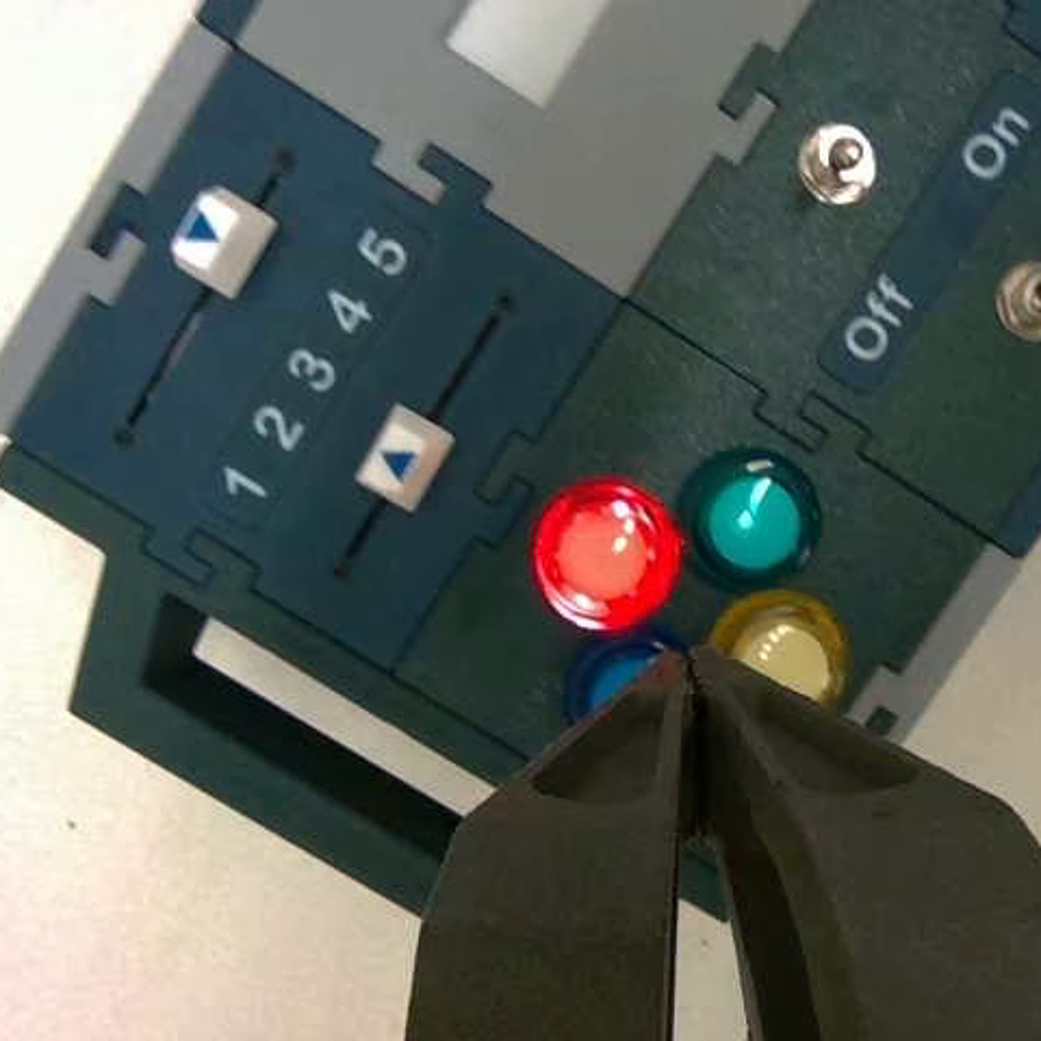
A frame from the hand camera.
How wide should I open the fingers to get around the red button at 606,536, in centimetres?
3.3
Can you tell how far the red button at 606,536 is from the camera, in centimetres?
20.6
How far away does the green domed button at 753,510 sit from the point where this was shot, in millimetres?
205
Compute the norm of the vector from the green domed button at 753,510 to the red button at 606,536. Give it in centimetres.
3.3
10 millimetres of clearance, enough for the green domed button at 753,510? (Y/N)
N.
